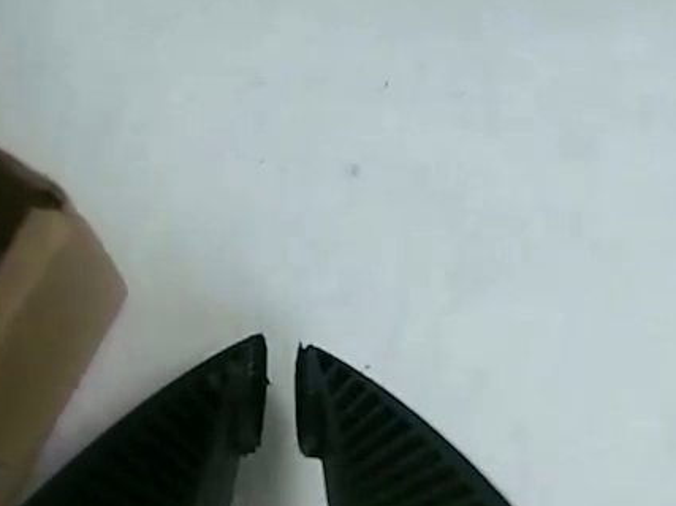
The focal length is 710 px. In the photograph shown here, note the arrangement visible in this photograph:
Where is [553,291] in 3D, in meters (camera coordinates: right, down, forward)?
(0.051, 0.009, 0.170)

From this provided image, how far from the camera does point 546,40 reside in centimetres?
19.0

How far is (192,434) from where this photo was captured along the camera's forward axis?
4.31 inches

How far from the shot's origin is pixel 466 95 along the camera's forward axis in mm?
182

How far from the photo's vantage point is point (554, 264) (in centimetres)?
17.2

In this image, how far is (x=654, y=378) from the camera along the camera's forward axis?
0.17 metres

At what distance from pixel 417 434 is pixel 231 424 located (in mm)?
30

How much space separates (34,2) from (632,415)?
0.17 m

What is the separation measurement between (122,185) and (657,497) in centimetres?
13.9

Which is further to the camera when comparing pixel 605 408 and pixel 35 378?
pixel 605 408

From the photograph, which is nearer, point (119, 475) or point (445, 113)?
point (119, 475)

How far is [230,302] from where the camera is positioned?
0.513ft

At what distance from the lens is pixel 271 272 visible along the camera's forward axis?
6.30 inches

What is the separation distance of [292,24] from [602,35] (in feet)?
0.27

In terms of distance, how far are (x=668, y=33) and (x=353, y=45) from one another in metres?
0.09

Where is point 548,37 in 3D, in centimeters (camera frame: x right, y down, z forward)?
(5.5, -5.6, 19.1)

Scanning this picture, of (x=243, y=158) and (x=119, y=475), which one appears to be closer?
(x=119, y=475)

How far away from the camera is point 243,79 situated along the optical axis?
17.3cm

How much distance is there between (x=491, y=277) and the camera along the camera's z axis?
0.553ft

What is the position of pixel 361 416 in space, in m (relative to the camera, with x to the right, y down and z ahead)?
(0.004, 0.027, 0.115)
